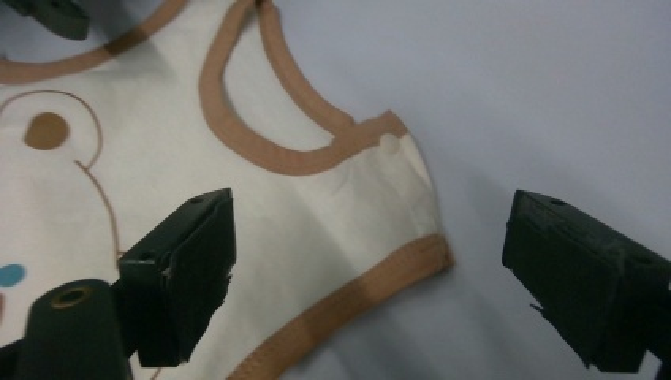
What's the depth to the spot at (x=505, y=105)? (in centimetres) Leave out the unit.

14.9

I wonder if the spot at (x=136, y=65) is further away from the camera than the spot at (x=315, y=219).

Yes

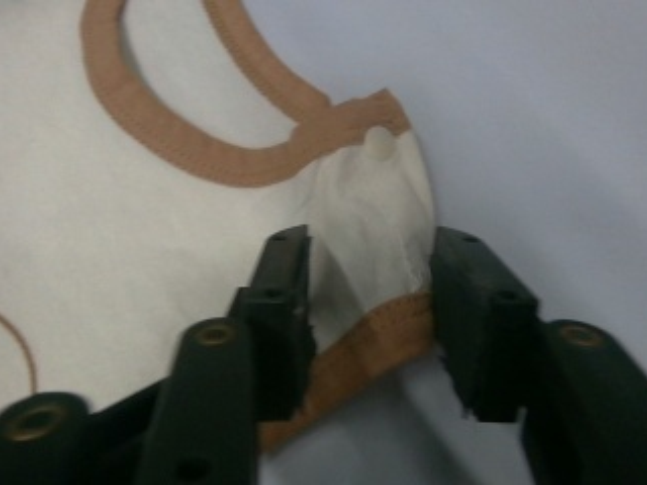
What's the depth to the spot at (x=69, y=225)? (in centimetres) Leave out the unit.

11.6

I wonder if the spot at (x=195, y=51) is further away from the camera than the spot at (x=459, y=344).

Yes

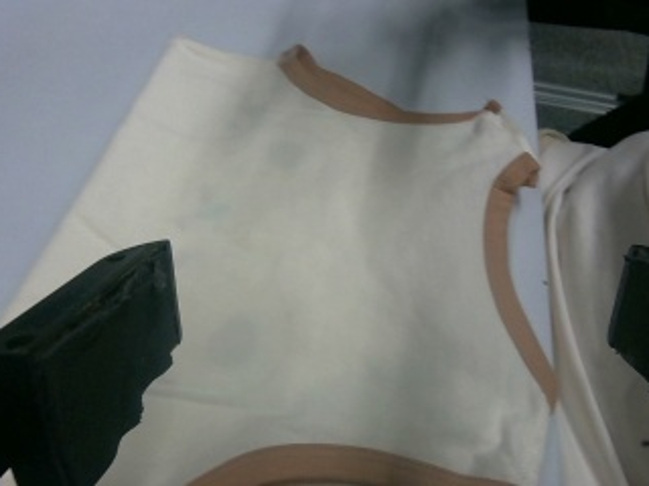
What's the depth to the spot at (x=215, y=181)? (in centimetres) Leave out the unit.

24.1

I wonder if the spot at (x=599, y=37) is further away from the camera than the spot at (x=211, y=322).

Yes

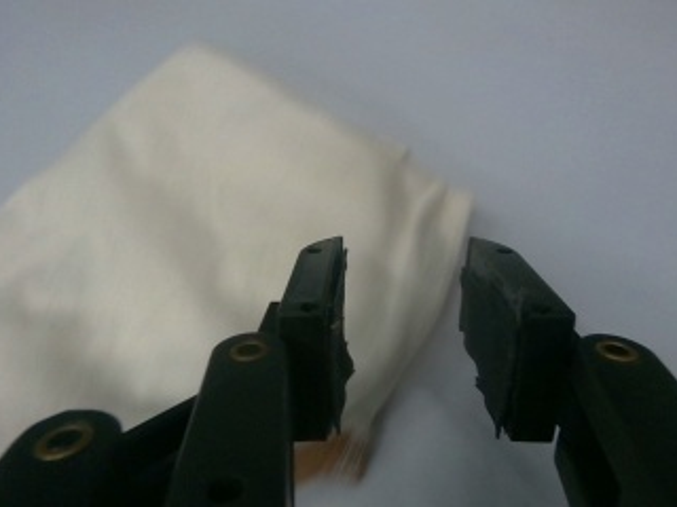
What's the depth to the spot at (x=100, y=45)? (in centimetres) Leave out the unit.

22.3

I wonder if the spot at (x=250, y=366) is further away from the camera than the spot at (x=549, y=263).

No

